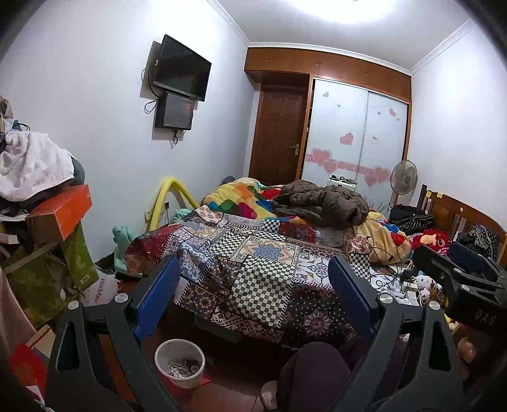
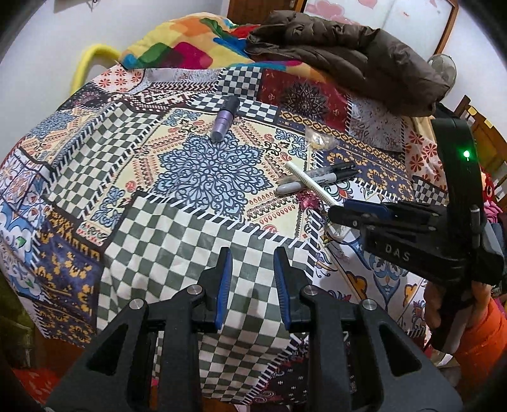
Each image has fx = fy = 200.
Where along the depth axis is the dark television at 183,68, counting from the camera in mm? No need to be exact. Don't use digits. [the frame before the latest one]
One thousand two hundred thirty-six millimetres.

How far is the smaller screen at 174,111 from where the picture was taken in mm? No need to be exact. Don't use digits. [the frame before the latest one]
One thousand three hundred fifty-nine millimetres.

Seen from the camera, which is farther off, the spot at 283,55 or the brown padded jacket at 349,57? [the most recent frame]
The spot at 283,55.

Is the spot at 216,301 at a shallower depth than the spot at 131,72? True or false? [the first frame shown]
True.

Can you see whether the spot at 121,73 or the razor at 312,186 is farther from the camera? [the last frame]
The spot at 121,73.

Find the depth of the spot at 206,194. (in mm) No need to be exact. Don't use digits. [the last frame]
One hundred ninety-eight millimetres.

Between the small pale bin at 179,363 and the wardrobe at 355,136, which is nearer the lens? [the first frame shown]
The small pale bin.

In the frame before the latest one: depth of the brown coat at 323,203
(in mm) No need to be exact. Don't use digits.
Nine hundred ninety-six millimetres.

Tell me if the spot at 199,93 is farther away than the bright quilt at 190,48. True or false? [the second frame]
False.

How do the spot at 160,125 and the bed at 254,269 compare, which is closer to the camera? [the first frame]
The bed at 254,269.

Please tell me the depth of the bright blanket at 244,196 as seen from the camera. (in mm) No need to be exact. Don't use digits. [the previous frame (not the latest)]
One thousand two hundred seventy-seven millimetres.

